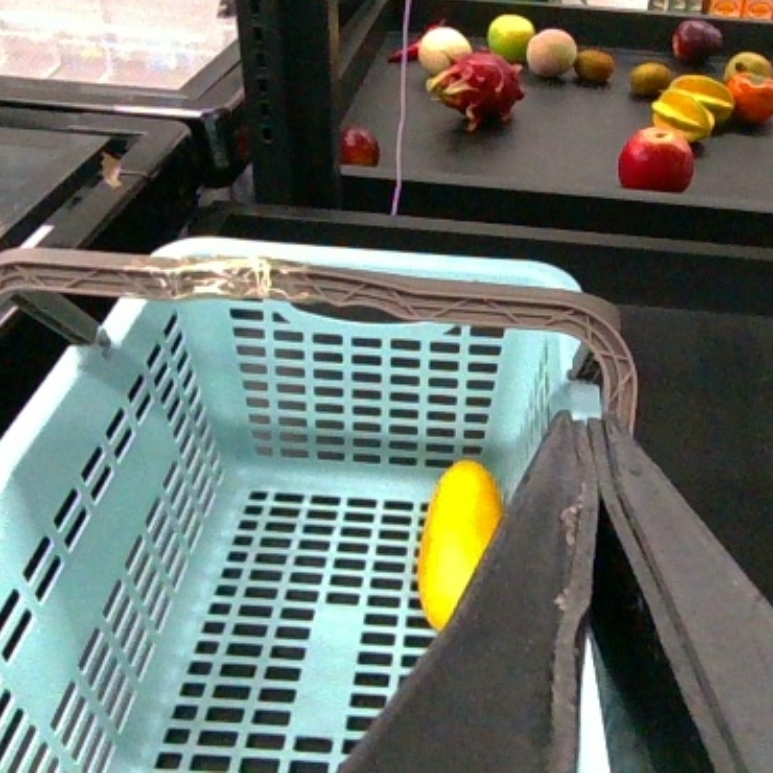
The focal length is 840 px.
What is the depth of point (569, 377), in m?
0.47
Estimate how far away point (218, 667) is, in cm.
51.0
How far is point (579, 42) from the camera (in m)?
1.56
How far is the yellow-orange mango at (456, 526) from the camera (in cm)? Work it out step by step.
Physical span: about 10.2 cm
Opposite edges: (420, 600), (486, 469)
Apparent span = sqrt((486 - 420)^2 + (600 - 469)^2) = 147 px
Distance from the camera = focal length * physical span / apparent span = 840 * 10.2 / 147 = 58.3 cm
